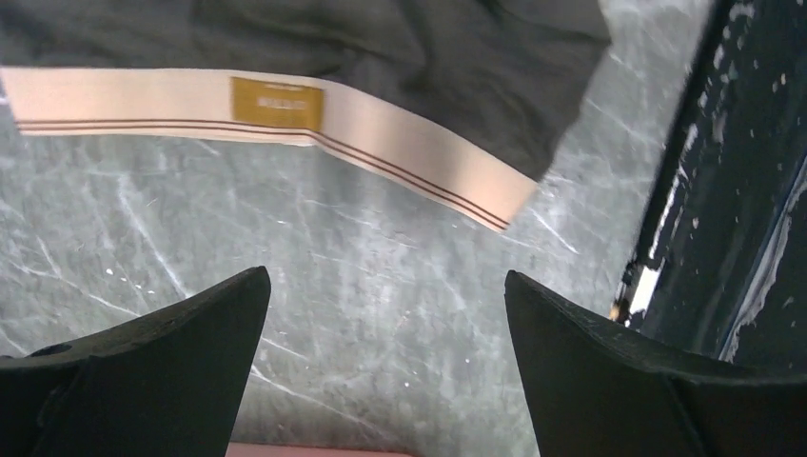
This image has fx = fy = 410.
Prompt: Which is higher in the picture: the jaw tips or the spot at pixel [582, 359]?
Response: The jaw tips

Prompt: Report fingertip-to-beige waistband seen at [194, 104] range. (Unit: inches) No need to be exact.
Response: Approx. 7 inches

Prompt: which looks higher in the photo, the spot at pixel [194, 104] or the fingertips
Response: The spot at pixel [194, 104]

